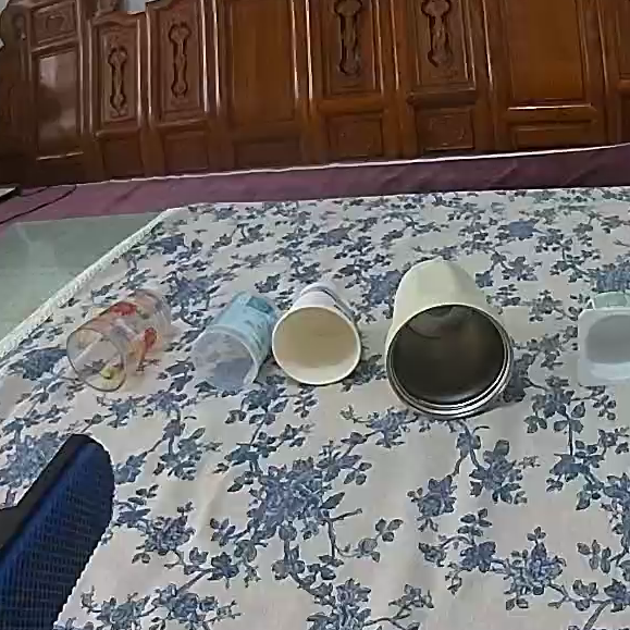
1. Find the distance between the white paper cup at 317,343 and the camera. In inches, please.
21.3 in, roughly.
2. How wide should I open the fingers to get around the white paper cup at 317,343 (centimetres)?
7.5 cm or so.
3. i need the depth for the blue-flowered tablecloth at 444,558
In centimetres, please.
Roughly 35.8 cm from the viewpoint.
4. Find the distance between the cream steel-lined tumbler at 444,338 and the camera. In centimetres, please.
Roughly 48.7 cm.
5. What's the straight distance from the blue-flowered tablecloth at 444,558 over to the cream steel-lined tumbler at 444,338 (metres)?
The distance is about 0.172 m.
